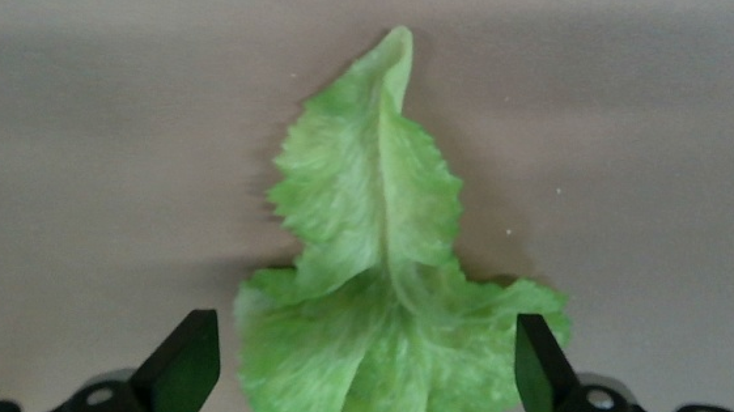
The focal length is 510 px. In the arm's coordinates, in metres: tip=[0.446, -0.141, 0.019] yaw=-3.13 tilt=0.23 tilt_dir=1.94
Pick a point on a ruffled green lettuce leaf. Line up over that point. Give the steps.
Ruffled green lettuce leaf: at (374, 283)
Where the gripper would land: (369, 294)
Offset right in the picture ≈ 0.002 m
Offset up in the picture ≈ 0.004 m
Picture right, in the arm's axes = (cos(yaw), sin(yaw)) = (cos(-3.13), sin(-3.13)) = (-1.000, -0.012)
Picture up, in the arm's axes = (-sin(yaw), cos(yaw)) = (0.012, -1.000)
Move = offset right × picture right + offset up × picture up = 0.002 × (-1.000, -0.012) + 0.004 × (0.012, -1.000) = (-0.002, -0.004) m
New position = tip + move = (0.446, -0.141) + (-0.002, -0.004) = (0.444, -0.145) m
Length of the move = √((-0.002)² + (-0.004)²) = 0.004 m
Already lined up (within 0.02 m)? 0.004 < 0.02, so yes
